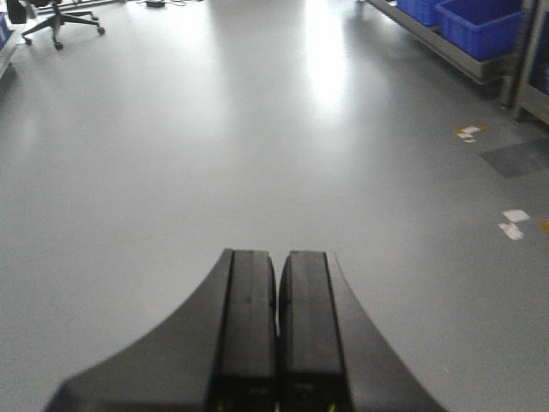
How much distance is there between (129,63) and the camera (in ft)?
9.664

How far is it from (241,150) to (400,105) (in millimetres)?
797

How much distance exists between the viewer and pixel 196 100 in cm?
235.3

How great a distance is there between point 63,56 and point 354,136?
238.7 cm

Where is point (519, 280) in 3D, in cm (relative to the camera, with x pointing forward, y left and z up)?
(119.4, -71.3, -26.1)

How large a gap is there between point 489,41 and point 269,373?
2103 mm

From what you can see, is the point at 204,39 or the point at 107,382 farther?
the point at 204,39

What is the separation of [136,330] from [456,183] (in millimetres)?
1189

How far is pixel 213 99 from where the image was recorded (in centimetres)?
235.1

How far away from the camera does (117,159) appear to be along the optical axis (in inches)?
77.07

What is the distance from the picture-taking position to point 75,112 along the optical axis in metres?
2.398

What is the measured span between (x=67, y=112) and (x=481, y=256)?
2.185 meters

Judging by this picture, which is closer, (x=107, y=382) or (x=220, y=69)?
(x=107, y=382)

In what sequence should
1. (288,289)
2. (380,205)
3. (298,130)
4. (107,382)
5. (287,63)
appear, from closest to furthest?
(107,382) → (288,289) → (380,205) → (298,130) → (287,63)

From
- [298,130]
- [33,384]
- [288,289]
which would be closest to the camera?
[288,289]

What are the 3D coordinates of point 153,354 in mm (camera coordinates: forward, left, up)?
(76, 20, -30)

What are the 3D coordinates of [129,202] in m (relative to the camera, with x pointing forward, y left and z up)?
(1.692, 0.536, -0.060)

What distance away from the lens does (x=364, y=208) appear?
150.0 cm

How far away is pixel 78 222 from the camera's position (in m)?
1.629

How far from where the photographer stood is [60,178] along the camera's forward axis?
73.55 inches

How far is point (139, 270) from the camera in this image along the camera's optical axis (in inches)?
54.94

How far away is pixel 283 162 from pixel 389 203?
0.488 metres

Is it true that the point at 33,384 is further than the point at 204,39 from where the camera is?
No
